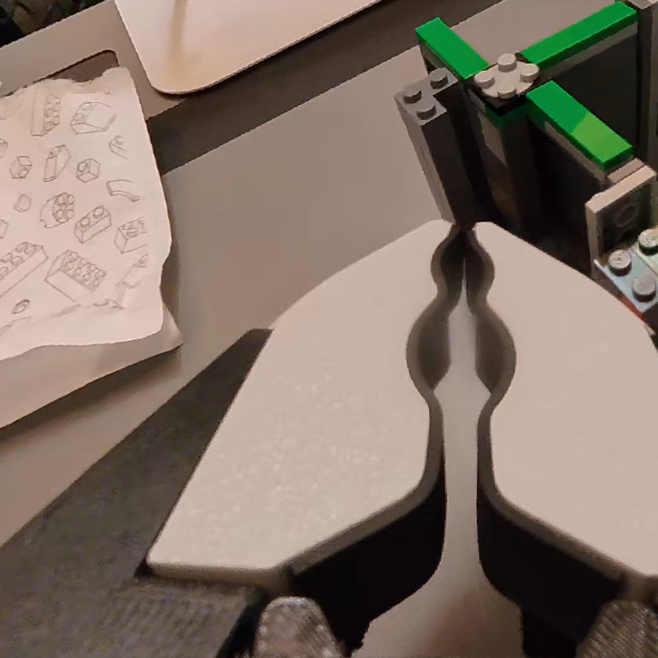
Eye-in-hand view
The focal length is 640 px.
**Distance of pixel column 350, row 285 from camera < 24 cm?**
Yes

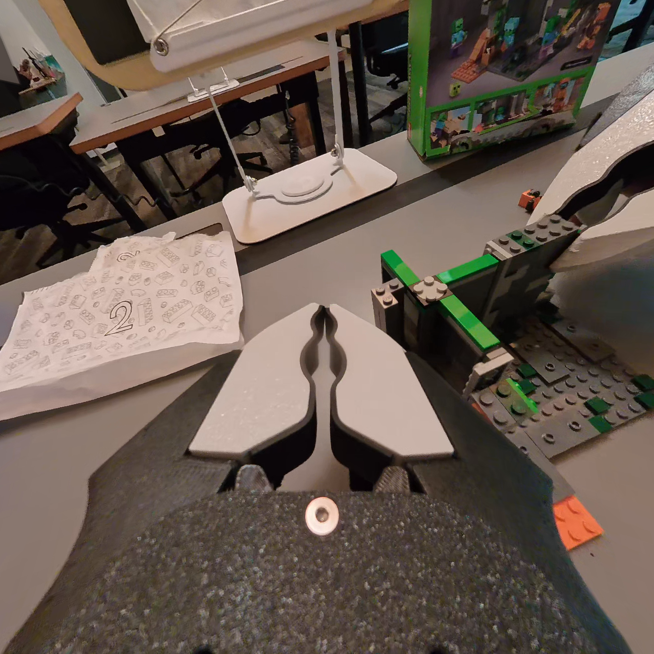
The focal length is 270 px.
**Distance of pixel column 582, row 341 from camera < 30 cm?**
Yes

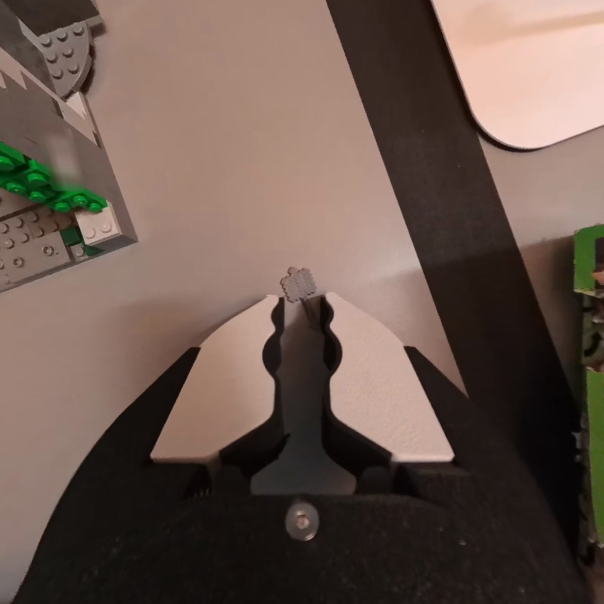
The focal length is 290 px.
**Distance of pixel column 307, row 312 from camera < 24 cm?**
Yes

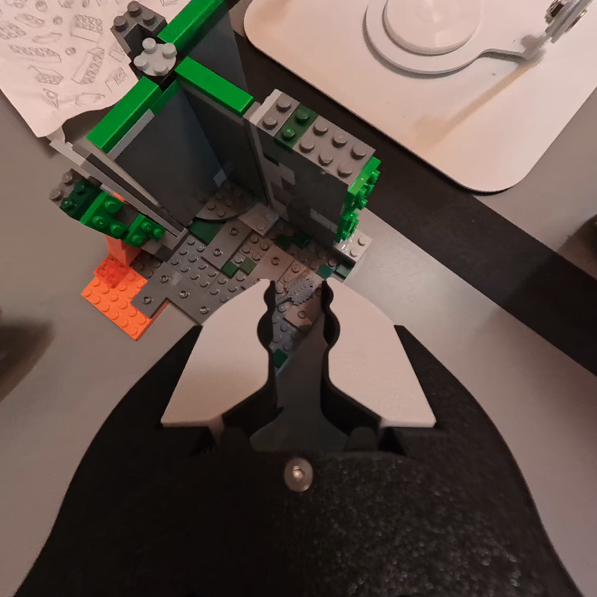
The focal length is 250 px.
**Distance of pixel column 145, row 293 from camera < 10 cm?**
No

